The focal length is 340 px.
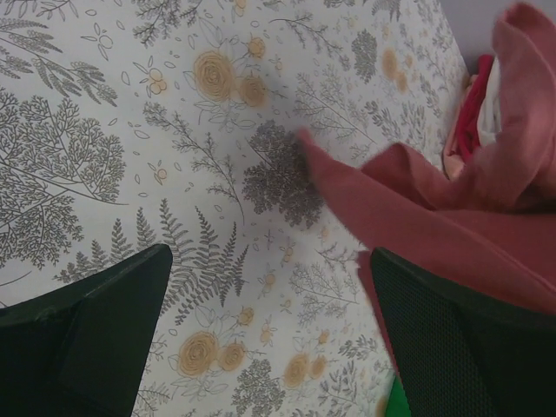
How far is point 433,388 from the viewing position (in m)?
0.091

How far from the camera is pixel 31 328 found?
0.212 ft

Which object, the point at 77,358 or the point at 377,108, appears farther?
the point at 377,108

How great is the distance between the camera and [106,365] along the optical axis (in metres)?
0.094

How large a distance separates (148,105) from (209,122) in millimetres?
53

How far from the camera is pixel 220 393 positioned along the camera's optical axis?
31.9 cm

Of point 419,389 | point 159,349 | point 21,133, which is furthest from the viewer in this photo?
point 159,349

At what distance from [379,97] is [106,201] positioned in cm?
36.6

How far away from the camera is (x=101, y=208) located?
0.230 meters

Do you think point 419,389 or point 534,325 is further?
point 419,389

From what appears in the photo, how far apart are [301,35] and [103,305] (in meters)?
0.330

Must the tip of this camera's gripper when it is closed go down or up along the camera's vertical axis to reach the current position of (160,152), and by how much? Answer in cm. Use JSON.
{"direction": "up", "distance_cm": 6.2}

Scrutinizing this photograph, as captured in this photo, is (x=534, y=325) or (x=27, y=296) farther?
(x=27, y=296)

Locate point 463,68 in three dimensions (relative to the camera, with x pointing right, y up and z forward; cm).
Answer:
(36.4, 27.2, 63.8)

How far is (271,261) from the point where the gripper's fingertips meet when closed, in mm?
200

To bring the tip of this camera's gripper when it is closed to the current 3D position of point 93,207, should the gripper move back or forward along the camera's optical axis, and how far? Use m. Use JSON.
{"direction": "forward", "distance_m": 0.078}

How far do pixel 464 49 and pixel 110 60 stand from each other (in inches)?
25.43

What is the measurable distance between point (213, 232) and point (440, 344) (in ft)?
0.748

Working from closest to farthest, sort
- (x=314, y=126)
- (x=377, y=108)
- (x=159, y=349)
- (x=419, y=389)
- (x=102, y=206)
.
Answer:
(x=419, y=389)
(x=102, y=206)
(x=159, y=349)
(x=314, y=126)
(x=377, y=108)

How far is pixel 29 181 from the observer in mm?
201

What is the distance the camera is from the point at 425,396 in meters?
0.096

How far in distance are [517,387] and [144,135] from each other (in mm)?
245

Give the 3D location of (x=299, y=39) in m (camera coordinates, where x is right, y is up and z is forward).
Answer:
(0.028, 0.172, 0.339)

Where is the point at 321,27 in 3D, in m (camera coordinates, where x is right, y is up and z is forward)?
(0.054, 0.196, 0.360)

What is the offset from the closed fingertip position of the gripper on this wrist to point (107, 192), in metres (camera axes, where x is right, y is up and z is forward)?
(-0.111, 0.031, 0.083)

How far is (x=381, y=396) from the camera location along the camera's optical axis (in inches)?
21.69

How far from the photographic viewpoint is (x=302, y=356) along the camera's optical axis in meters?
0.398
